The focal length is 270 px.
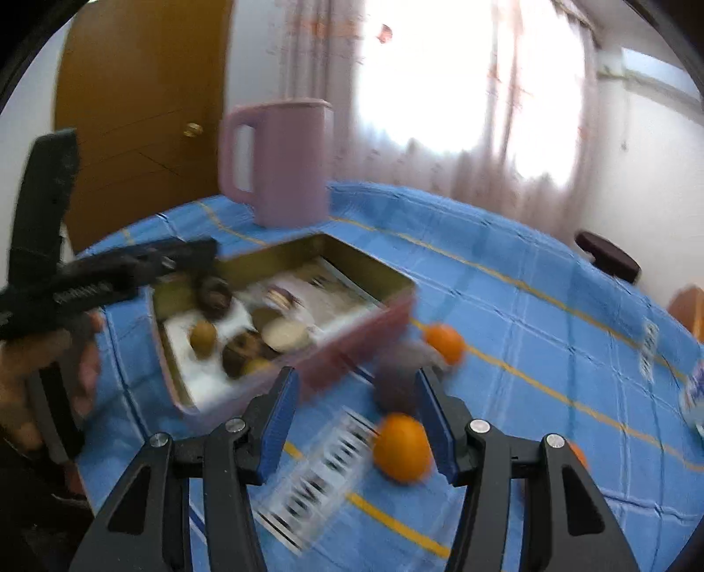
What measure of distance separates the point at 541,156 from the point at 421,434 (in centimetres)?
197.4

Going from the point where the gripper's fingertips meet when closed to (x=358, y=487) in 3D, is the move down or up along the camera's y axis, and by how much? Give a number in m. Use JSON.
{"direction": "down", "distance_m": 0.069}

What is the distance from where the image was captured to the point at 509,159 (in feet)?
3.905

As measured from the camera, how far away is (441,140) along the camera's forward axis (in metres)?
1.048

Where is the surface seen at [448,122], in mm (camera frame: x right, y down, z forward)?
(441, -849, 1009)

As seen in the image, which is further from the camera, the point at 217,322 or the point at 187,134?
the point at 187,134

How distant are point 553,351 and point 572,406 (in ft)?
0.228

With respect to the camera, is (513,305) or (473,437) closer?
(473,437)

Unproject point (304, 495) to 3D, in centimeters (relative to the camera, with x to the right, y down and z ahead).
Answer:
(-2.8, 10.8, 12.2)

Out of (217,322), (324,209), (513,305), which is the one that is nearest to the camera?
(217,322)

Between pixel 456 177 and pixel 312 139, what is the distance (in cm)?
110.2

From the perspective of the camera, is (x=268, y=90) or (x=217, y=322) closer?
(x=217, y=322)

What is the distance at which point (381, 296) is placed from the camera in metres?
0.264

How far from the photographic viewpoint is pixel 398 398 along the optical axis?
15.3cm

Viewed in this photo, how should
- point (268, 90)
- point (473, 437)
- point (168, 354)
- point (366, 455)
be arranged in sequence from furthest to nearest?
point (268, 90)
point (168, 354)
point (366, 455)
point (473, 437)

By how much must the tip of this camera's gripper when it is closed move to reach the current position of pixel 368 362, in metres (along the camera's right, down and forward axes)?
(0.010, 0.010, 0.080)

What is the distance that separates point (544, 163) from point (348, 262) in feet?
6.305

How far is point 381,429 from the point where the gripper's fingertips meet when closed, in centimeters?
3.8

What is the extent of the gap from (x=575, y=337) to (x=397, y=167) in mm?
1054

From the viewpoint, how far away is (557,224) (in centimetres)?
161.5

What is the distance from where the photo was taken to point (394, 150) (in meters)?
1.017

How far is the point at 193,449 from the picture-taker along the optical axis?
6.5 cm

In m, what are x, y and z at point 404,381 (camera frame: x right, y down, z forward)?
(0.029, 0.046, 0.152)

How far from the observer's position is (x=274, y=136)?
34.1cm

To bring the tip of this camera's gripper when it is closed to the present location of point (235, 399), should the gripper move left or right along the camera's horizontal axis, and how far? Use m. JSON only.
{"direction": "left", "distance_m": 0.065}

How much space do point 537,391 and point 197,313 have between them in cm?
32.1

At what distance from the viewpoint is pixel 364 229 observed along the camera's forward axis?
0.424 metres
